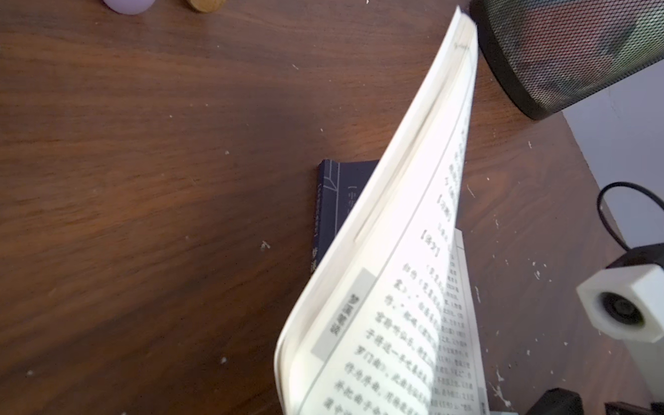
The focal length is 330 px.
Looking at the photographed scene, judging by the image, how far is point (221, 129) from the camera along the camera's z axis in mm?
167

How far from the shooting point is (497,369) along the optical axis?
0.25 m

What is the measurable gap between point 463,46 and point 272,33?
121 mm

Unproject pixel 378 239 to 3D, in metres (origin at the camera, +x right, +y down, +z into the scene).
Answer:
(0.014, 0.010, 0.108)

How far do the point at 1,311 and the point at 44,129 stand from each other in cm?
6.3

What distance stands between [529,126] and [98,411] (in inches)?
20.52

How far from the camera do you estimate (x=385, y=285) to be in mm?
105

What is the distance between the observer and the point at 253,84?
191 mm

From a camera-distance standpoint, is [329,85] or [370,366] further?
[329,85]

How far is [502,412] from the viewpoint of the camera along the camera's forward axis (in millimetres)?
232

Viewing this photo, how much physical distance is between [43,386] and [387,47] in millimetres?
309

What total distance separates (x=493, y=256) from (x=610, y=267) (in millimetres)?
90

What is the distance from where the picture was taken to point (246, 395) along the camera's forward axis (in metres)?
0.13

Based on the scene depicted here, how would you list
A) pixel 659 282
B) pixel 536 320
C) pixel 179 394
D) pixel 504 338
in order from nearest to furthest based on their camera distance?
pixel 179 394, pixel 659 282, pixel 504 338, pixel 536 320

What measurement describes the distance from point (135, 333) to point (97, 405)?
2.4cm

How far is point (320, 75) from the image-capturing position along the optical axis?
233 millimetres

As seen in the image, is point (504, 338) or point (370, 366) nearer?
point (370, 366)

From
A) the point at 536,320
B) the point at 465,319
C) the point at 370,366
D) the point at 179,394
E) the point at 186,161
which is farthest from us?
the point at 536,320

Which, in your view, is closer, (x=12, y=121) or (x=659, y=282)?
(x=12, y=121)

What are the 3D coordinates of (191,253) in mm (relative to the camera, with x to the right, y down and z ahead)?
(-60, 19, 136)

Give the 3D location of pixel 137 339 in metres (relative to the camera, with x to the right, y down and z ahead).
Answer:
(-0.071, 0.045, 0.113)

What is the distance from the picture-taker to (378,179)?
0.375 feet

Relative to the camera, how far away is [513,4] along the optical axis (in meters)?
0.43
